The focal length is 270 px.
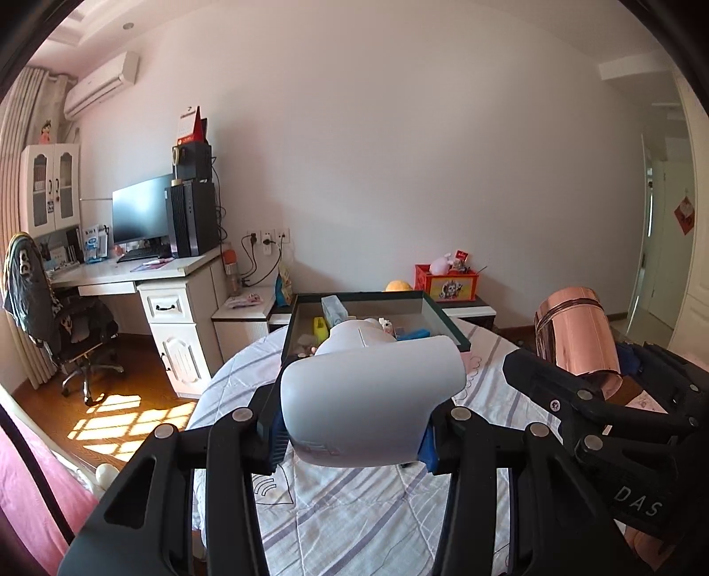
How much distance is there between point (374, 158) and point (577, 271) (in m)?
1.881

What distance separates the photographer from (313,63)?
1176mm

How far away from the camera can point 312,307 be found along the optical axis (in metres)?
0.580

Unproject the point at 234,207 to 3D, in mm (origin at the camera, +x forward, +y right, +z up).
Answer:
(1436, -662, 493)

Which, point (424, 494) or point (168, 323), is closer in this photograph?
point (424, 494)

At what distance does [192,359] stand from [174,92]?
5.507 feet

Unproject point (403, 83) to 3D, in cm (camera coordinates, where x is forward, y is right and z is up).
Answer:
(124.4, 32.6, 123.3)

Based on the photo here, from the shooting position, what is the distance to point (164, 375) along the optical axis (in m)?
1.391

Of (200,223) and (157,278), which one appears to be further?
(200,223)

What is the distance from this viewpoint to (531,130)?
52.31 inches

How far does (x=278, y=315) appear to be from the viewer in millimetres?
1343

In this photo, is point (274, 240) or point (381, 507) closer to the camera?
point (381, 507)

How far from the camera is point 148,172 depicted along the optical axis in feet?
4.297

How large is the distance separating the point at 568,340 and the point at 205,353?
53.35 inches

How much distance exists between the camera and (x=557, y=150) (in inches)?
53.89

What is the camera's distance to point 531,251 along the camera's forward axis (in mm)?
1612

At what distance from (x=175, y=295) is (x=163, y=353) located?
1.196 ft
